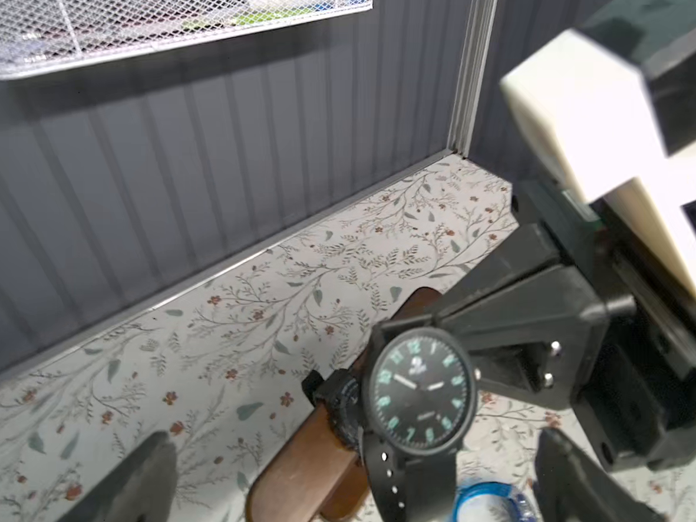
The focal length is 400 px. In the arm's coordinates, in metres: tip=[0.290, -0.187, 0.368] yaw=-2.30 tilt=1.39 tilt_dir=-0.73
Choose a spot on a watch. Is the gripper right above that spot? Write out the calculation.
Watch: pixel (419, 399)
Where the gripper would land: below the picture
Error right in the picture: about 0.024 m
Error up in the picture: about 0.028 m
Picture right, in the arm's axes = (cos(yaw), sin(yaw)) = (cos(-2.30), sin(-2.30)) = (-0.666, -0.746)
Picture up, in the arm's axes = (-sin(yaw), cos(yaw)) = (0.746, -0.666)
Move = error right * picture right + error up * picture up = 0.024 * (-0.666, -0.746) + 0.028 * (0.746, -0.666) = (0.005, -0.037) m
Goal = tip + move = (0.290, -0.187) + (0.005, -0.037) = (0.295, -0.224) m
Distance to move = sqrt(0.005^2 + (-0.037)^2) = 0.037 m
Lined up (within 0.02 m)? 0.037 >= 0.02, so no
